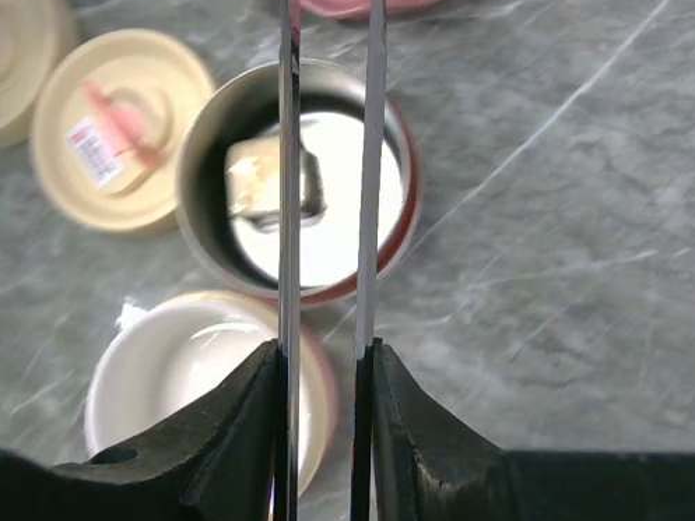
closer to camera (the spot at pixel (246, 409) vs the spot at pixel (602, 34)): spot at pixel (246, 409)
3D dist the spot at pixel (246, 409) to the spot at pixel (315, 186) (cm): 21
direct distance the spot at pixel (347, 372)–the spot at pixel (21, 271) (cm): 21
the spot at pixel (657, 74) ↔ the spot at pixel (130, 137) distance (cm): 28
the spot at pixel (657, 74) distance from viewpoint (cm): 28
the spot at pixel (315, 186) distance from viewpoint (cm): 30
